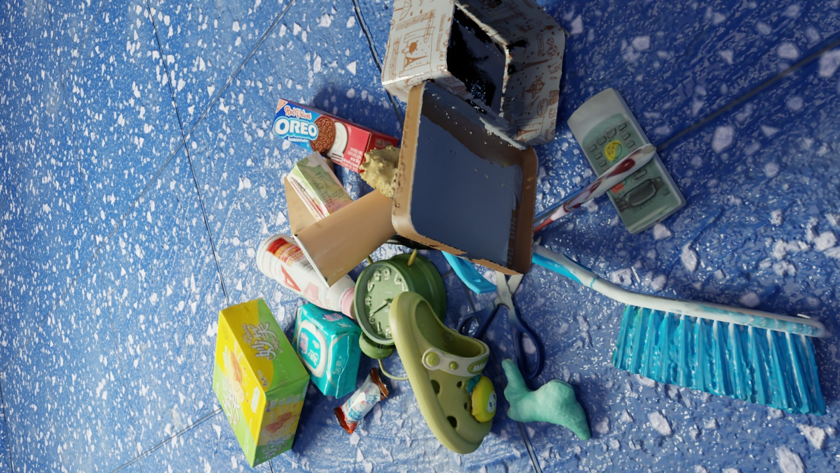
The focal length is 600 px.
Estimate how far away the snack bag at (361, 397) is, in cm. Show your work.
Edge pixels: (381, 381), (340, 425)
Actual size across the line of sight ~ 8.1 cm
Size in pixels = sqrt((381 - 340)**2 + (425 - 381)**2) = 60 px
Depth = focal length * actual size / size in pixels = 600 * 8.1 / 60 = 81.0 cm
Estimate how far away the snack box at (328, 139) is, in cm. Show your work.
Edge pixels: (278, 101), (397, 144)
Actual size across the line of sight ~ 17.3 cm
Size in pixels = sqrt((397 - 278)**2 + (144 - 101)**2) = 127 px
Depth = focal length * actual size / size in pixels = 600 * 17.3 / 127 = 81.7 cm
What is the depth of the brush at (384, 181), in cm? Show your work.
Edge pixels: (375, 148), (478, 294)
Actual size across the line of sight ~ 20.1 cm
Size in pixels = sqrt((478 - 375)**2 + (294 - 148)**2) = 179 px
Depth = focal length * actual size / size in pixels = 600 * 20.1 / 179 = 67.4 cm
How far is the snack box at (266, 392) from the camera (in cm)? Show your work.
Edge pixels: (224, 308), (291, 448)
Actual size across the line of sight ~ 23.0 cm
Size in pixels = sqrt((291 - 224)**2 + (448 - 308)**2) = 155 px
Depth = focal length * actual size / size in pixels = 600 * 23.0 / 155 = 89.0 cm
